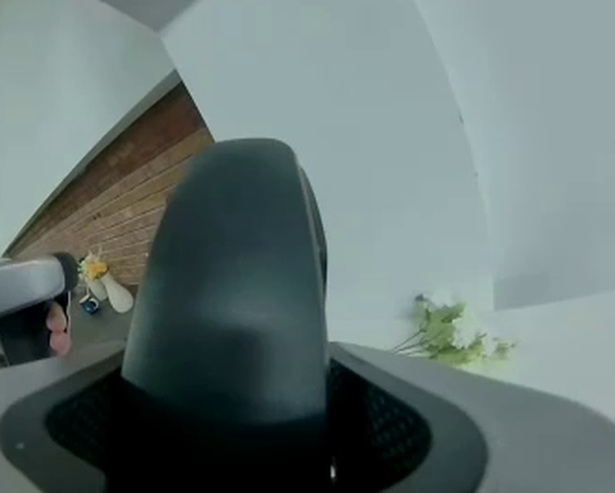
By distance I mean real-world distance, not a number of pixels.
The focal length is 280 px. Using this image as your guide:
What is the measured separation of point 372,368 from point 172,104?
0.755m

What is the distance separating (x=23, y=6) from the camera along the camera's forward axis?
0.393 meters

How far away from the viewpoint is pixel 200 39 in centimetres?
32.1

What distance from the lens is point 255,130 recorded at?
1.270ft

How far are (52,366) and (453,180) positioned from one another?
15.70 inches

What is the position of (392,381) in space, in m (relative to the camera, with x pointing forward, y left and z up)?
(0.084, -0.027, -0.041)

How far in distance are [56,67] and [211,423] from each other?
3.266ft

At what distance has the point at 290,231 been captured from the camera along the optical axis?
9.4 cm

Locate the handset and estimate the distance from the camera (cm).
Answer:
[229, 314], 8.0 cm

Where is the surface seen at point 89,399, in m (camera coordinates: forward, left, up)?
(0.062, 0.060, -0.048)

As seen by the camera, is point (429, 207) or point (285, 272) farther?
point (429, 207)

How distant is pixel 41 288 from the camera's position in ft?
0.356

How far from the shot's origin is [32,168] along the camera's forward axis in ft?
2.753

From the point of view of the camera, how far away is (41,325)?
138 mm

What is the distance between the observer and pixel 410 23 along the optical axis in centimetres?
24.8

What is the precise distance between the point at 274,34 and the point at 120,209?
0.986m

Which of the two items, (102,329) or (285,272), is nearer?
(285,272)

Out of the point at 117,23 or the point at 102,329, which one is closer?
the point at 117,23
